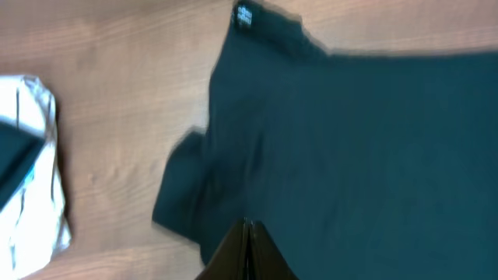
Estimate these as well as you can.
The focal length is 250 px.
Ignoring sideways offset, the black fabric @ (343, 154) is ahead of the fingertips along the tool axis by 277 mm.
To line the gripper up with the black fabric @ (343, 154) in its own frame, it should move 147 mm right and 122 mm down.
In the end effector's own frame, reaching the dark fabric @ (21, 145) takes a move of 272 mm left, 63 mm down and 193 mm forward.
